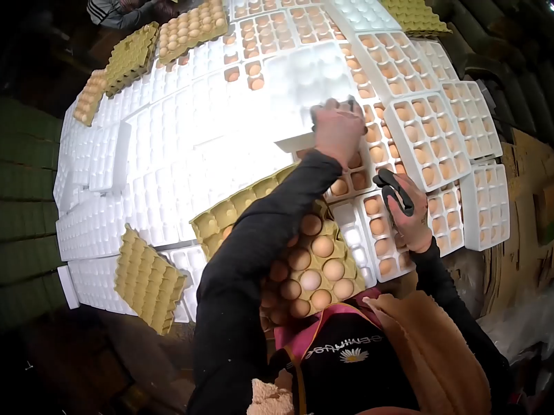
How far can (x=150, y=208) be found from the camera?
60.0 cm

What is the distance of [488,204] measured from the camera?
1.245ft

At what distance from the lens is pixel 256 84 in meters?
0.565

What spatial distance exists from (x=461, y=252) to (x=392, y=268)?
1093 mm

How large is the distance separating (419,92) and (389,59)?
0.424 feet

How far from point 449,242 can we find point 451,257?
1143 millimetres

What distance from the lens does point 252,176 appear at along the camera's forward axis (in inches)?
21.60

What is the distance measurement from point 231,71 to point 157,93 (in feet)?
0.996

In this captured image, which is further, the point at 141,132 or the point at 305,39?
the point at 141,132

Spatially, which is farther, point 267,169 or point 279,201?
point 267,169

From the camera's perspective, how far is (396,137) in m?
0.465

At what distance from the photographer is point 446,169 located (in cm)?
42.6

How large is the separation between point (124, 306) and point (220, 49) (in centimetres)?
107.1

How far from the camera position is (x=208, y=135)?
572 mm

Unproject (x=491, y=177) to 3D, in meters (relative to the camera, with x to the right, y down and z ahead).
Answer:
(0.623, -0.084, 0.376)

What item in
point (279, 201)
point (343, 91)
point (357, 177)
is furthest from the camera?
point (357, 177)

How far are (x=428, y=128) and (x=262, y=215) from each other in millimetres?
506

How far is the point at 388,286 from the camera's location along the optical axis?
106.9 centimetres

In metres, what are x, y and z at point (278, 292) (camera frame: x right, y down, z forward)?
(0.000, 0.174, 0.409)

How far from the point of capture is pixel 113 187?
641mm

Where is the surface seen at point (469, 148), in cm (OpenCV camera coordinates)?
(55.1, -17.0, 40.7)

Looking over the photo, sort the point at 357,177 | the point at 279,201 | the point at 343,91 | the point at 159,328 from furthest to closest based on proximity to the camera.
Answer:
the point at 159,328
the point at 357,177
the point at 343,91
the point at 279,201
